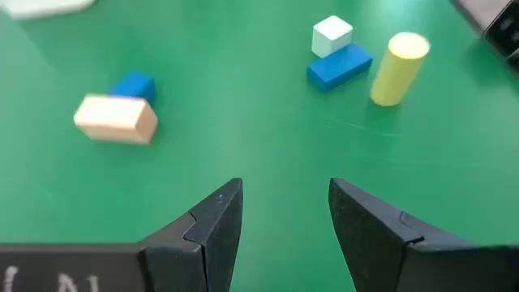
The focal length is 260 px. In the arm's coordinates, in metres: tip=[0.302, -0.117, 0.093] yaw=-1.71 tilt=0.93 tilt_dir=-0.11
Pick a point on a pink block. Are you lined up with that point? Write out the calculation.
Pink block: at (115, 119)
Going straight down, the gripper lands at: (282, 249)
Error right in the picture ≈ -0.143 m
Error up in the picture ≈ 0.104 m
Picture right, in the arm's axes = (cos(yaw), sin(yaw)) = (cos(-1.71), sin(-1.71)) = (-0.139, -0.990)
Picture up, in the arm's axes = (-sin(yaw), cos(yaw)) = (0.990, -0.139)
Move = error right · picture right + error up · picture up = -0.143 · (-0.139, -0.990) + 0.104 · (0.990, -0.139) = (0.123, 0.127) m
Target = tip + move = (0.302, -0.117) + (0.123, 0.127) = (0.425, 0.010) m
Distance to move = √(0.123² + 0.127²) = 0.177 m
Lined up (within 0.02 m)? 0.177 ≥ 0.02, so no
